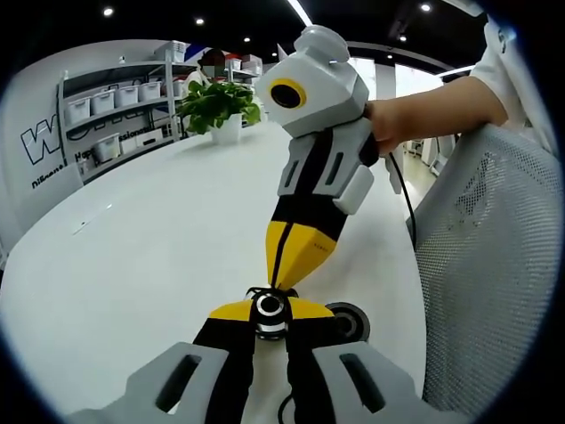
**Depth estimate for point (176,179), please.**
~0.407 m

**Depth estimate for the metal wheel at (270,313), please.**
~0.113 m

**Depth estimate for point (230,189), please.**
~0.334 m

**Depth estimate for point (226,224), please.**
~0.240 m

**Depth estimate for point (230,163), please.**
~0.475 m

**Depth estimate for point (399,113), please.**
~0.140 m

